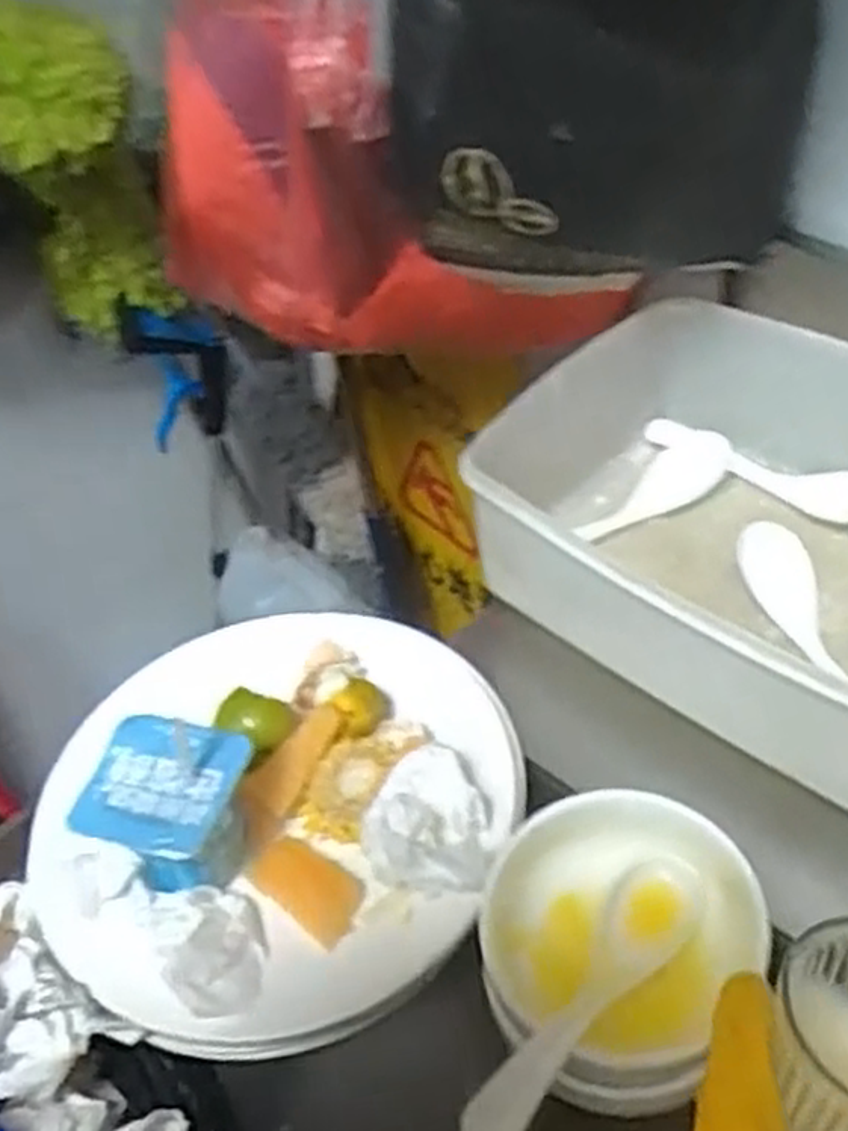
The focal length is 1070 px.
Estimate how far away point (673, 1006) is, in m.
0.421
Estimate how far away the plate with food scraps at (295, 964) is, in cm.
51.3
